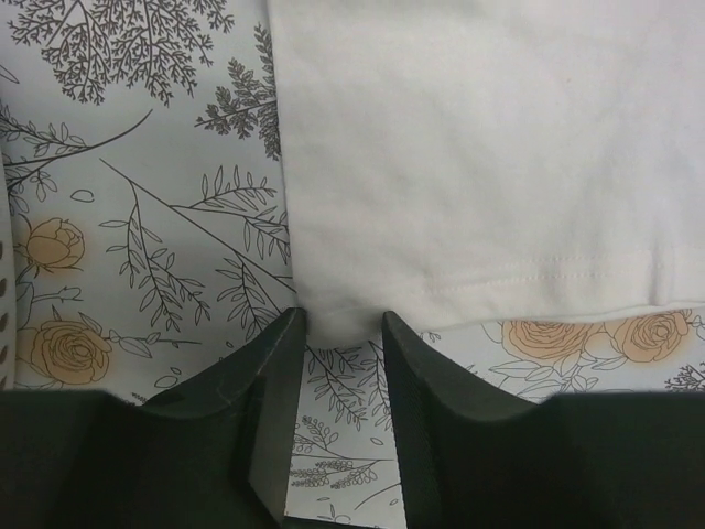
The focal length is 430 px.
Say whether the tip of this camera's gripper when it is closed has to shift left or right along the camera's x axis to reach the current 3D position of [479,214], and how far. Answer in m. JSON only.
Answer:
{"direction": "right", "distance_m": 0.046}

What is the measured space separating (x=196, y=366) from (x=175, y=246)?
0.149 ft

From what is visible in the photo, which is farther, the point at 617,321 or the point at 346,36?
the point at 617,321

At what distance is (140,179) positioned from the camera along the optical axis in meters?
0.134

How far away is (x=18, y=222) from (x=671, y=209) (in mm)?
216

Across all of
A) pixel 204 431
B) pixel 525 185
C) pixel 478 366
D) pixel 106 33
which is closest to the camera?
pixel 204 431

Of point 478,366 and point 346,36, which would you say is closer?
point 346,36

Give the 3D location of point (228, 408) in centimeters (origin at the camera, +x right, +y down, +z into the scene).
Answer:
(-1.8, 2.2, 6.6)

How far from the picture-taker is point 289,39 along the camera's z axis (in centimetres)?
12.3

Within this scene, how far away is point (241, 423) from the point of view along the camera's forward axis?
0.070 m

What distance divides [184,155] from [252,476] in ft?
0.315

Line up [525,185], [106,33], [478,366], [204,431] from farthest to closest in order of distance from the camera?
1. [478,366]
2. [525,185]
3. [106,33]
4. [204,431]

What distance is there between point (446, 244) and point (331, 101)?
2.33 inches

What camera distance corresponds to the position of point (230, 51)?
0.123 meters

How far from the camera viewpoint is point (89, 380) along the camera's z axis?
156 millimetres

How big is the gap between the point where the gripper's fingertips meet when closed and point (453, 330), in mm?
42

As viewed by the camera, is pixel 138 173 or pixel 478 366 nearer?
pixel 138 173

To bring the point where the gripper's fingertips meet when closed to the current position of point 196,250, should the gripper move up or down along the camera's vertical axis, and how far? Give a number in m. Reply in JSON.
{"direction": "up", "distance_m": 0.024}

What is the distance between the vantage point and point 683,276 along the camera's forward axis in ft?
0.503

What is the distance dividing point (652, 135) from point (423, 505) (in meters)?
0.135

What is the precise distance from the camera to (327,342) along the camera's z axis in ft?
0.511

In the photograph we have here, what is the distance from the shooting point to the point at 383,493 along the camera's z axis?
0.181 meters

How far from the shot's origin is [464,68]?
12.8 cm

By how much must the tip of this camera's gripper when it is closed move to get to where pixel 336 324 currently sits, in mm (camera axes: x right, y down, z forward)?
(-1, 2, 4)

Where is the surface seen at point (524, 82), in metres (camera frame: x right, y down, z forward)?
(0.055, -0.057, 0.130)

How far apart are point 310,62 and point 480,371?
0.123 meters

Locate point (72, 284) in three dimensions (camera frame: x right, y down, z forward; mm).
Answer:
(-91, 5, 144)
